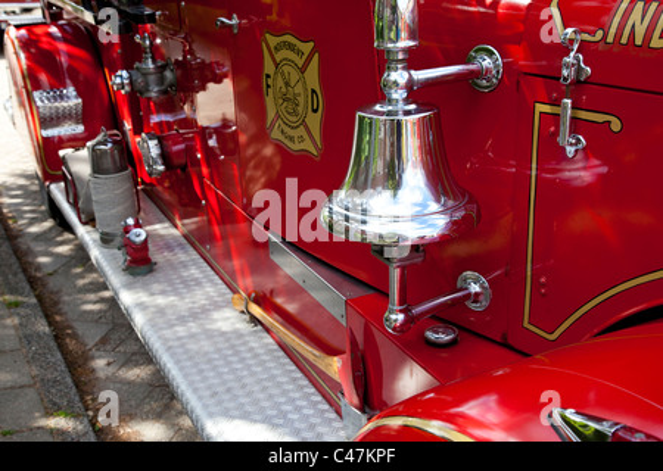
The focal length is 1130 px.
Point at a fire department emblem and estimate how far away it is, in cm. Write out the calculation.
Pixel: (292, 91)
Opposite edges: (285, 34), (302, 150)
Span in the image = sqrt((302 - 285)**2 + (150 - 34)**2) = 117 px
Real span ~ 30.1 cm
Distance = focal length * real span / span in the image = 1130 * 30.1 / 117 = 290.7 cm
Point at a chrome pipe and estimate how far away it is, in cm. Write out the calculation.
Pixel: (447, 74)
Opposite edges: (414, 80), (482, 69)
Span in the image = sqrt((482 - 414)**2 + (80 - 69)**2) = 69 px
Real span ~ 13.1 cm
Distance = focal length * real span / span in the image = 1130 * 13.1 / 69 = 214.5 cm
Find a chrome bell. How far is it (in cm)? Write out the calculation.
Pixel: (398, 181)
Opposite edges: (391, 105), (402, 243)
Span in the image = sqrt((402 - 391)**2 + (243 - 105)**2) = 138 px
Real span ~ 25.6 cm
Distance = focal length * real span / span in the image = 1130 * 25.6 / 138 = 209.6 cm
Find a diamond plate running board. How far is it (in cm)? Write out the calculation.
Pixel: (208, 342)
Opposite edges: (58, 183), (299, 439)
Span in the image = sqrt((299 - 58)**2 + (439 - 183)**2) = 352 px
Real span ~ 104.7 cm
Distance = focal length * real span / span in the image = 1130 * 104.7 / 352 = 336.1 cm
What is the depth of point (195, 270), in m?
4.00
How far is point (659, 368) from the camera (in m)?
1.78
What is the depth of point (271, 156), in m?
3.13
